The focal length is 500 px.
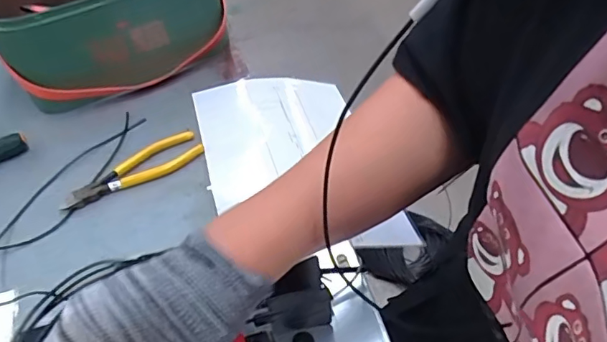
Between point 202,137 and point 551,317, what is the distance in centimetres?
46.8

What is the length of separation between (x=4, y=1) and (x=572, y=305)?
80.3cm

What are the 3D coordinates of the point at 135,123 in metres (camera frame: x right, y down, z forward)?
(-0.214, -0.060, 0.632)

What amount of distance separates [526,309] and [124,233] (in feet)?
1.307

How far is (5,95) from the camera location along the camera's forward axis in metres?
0.683

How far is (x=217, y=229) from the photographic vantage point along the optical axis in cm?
28.5

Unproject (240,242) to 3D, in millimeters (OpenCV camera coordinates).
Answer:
(-35, 40, 277)

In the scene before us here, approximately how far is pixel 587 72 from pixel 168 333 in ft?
0.719

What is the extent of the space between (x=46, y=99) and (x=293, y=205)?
493 mm

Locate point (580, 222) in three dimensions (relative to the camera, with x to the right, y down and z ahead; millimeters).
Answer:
(121, 22, 217)

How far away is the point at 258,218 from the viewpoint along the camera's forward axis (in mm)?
290

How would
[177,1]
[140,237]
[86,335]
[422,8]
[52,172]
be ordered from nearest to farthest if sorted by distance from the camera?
[422,8] → [86,335] → [140,237] → [52,172] → [177,1]

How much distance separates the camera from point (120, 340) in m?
0.226

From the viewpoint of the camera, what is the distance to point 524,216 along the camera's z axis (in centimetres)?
24.2

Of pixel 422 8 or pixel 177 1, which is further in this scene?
pixel 177 1

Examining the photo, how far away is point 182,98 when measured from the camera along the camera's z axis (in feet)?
2.159

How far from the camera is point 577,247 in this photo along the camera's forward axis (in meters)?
0.218

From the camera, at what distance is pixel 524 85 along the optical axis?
10.47 inches

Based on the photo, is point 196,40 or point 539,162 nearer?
point 539,162

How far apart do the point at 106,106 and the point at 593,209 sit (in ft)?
1.980

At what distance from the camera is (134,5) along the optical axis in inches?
24.49

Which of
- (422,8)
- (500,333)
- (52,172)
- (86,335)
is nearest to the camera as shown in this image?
(422,8)
